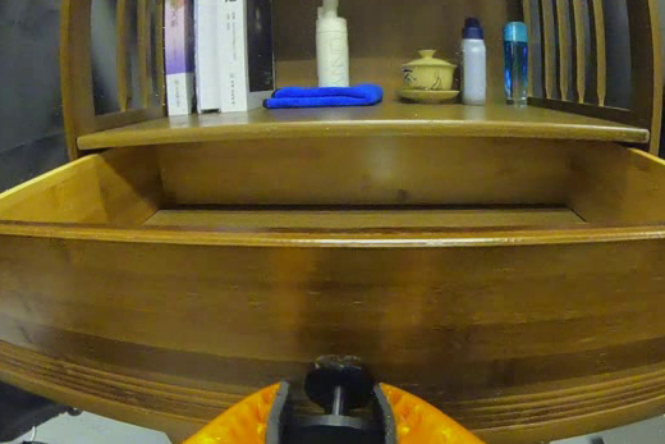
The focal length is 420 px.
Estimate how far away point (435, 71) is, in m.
0.504
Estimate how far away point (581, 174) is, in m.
0.394
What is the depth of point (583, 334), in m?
0.139
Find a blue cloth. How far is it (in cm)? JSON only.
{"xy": [362, 95], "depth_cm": 49.3}
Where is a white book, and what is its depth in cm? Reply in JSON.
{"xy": [209, 101], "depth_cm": 50.4}
